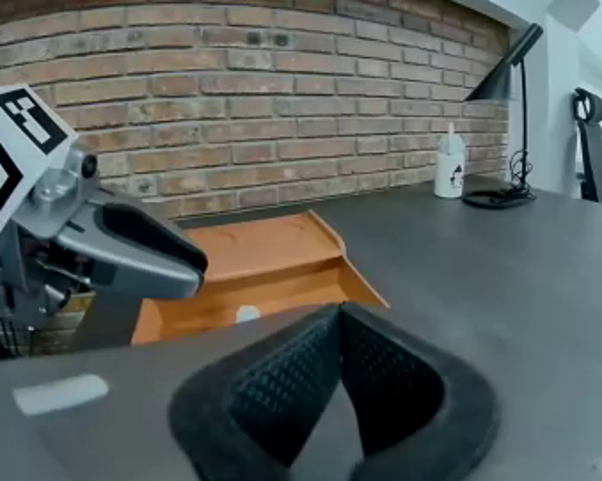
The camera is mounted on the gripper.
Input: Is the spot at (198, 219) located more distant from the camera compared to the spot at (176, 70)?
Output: Yes.
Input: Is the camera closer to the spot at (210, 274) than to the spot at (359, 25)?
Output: Yes.
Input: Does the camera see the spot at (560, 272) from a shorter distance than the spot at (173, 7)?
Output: Yes.
